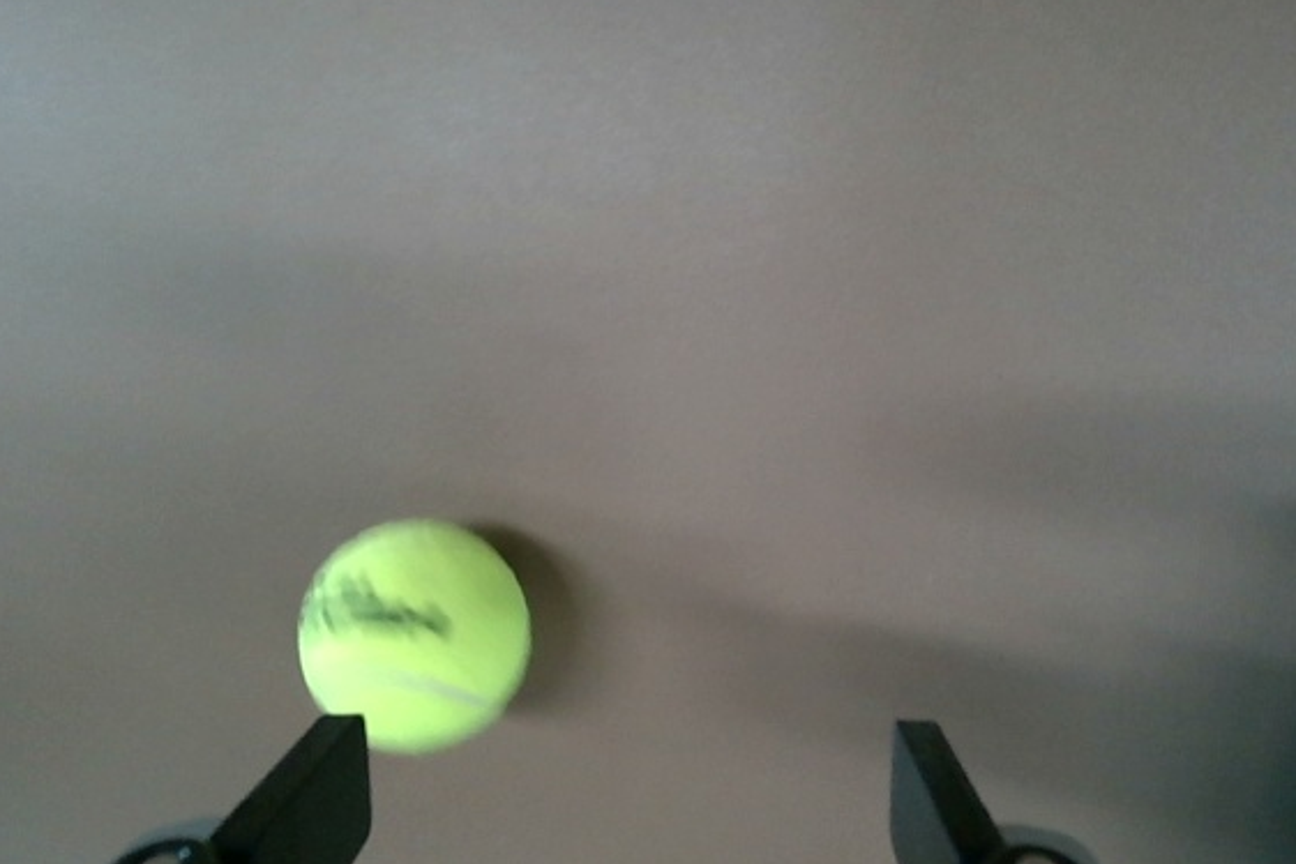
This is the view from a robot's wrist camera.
How far does the tennis ball lie from the point of view of this shot? Round it. Reply in plain English.
Answer: In this image, the depth of the tennis ball is roughly 24 centimetres.
How wide is the tennis ball, for grasping purposes? Round it. Reply in plain English.
Answer: The tennis ball has a width of 6 centimetres.
